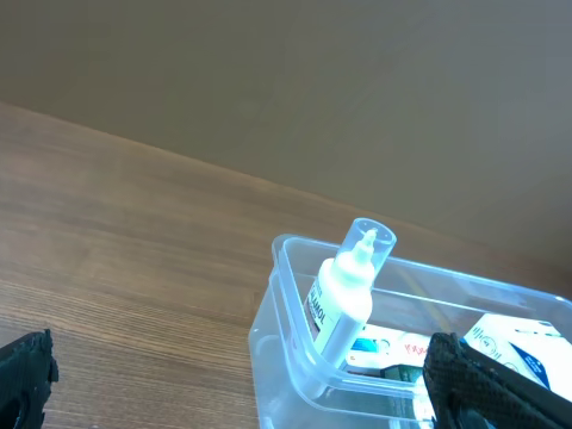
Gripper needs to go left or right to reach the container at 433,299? Right, I think.
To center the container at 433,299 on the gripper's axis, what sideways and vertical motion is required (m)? You'd move 0.177 m right and 0.154 m down.
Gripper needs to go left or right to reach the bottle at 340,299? Right, I think.
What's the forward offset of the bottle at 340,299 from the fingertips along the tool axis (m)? About 0.126 m.
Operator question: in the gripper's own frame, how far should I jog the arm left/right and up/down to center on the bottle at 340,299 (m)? It's 0.063 m right and 0.083 m down.
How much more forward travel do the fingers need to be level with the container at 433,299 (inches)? It's 8.5 in.
